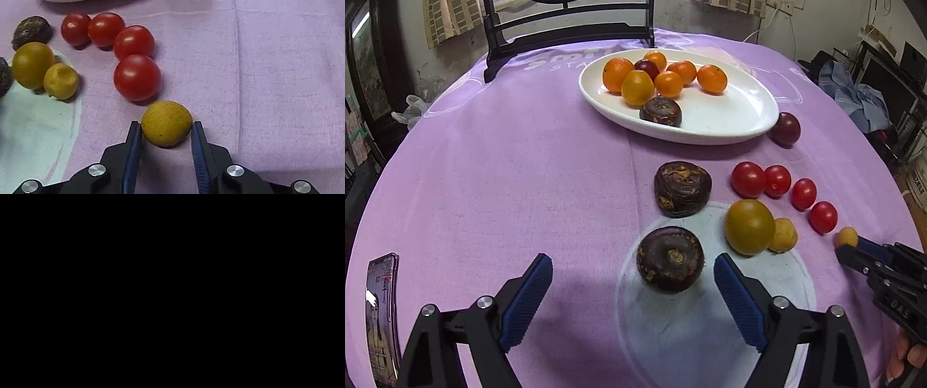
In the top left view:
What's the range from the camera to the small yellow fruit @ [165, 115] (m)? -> 0.114 meters.
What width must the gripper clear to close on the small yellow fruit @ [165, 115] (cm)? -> 2.6 centimeters.
